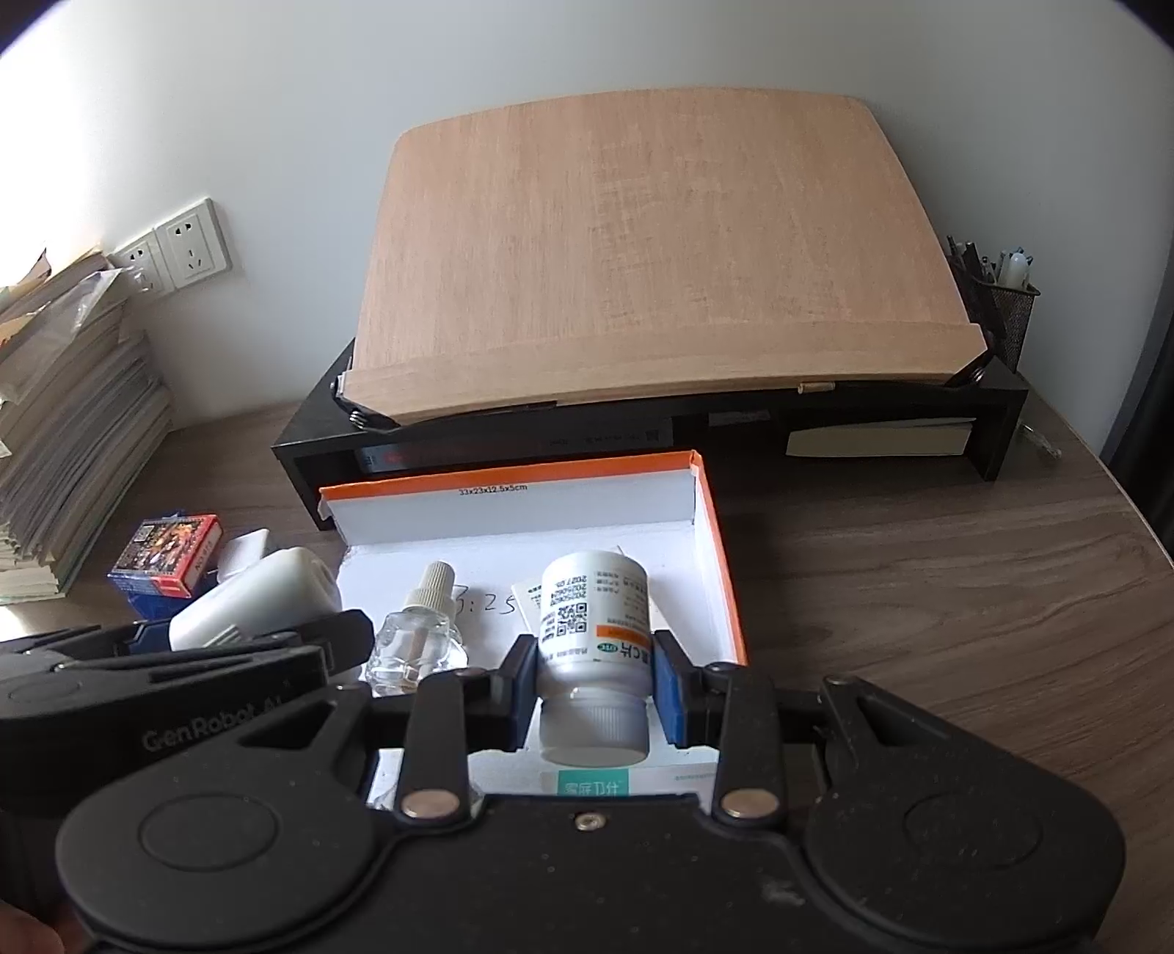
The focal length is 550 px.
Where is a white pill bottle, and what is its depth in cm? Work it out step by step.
Pixel: (593, 630)
Endpoints: (595, 551), (595, 767)
Size in the image = 767 - 551 = 216 px
Real size ~ 5.3 cm
Depth = focal length * real size / size in the image = 550 * 5.3 / 216 = 13.5 cm
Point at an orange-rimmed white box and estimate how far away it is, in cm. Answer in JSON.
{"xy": [499, 525], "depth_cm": 31.8}
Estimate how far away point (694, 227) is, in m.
0.297
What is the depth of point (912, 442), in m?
0.321
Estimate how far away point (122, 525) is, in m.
0.405
